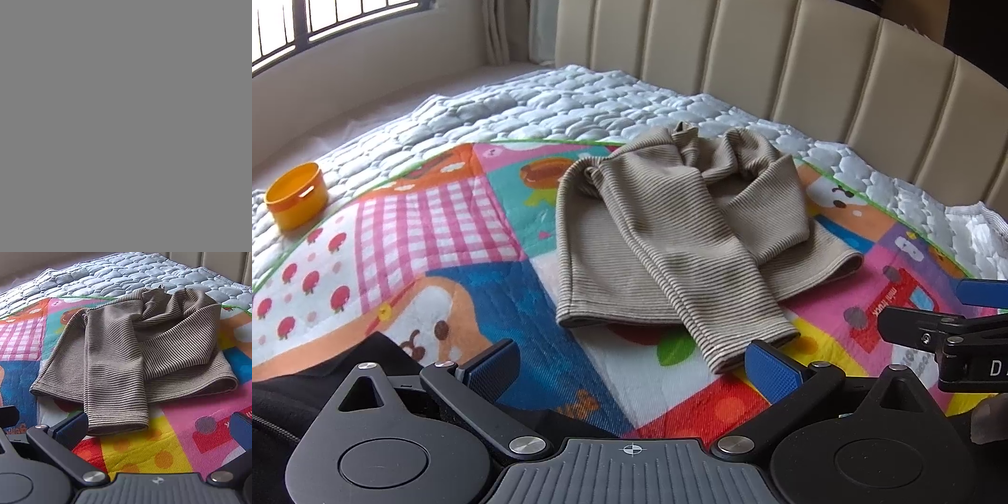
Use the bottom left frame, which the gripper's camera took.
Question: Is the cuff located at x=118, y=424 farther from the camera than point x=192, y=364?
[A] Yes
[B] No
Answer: [B] No

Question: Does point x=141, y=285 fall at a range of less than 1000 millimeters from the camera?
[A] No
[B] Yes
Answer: [B] Yes

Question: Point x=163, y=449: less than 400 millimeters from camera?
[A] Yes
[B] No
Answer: [A] Yes

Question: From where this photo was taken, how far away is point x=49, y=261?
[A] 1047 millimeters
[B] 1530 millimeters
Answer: [B] 1530 millimeters

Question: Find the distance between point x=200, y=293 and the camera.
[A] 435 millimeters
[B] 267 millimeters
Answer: [A] 435 millimeters

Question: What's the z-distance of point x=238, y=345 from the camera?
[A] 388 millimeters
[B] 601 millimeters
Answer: [A] 388 millimeters

